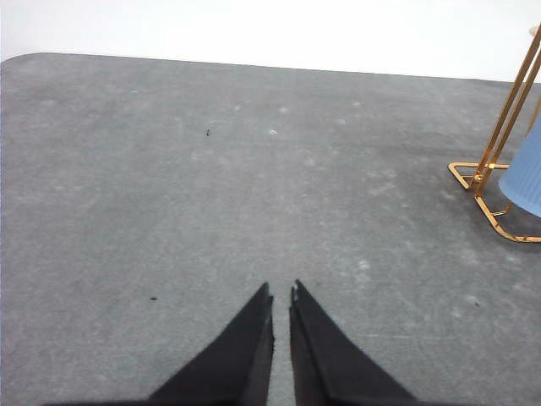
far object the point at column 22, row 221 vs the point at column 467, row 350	point at column 22, row 221
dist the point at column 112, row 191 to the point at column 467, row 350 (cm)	30
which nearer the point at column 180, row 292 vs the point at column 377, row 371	point at column 377, row 371
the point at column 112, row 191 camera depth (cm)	35
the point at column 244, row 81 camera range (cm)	62
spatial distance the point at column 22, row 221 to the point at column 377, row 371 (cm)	32
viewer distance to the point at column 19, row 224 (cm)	30
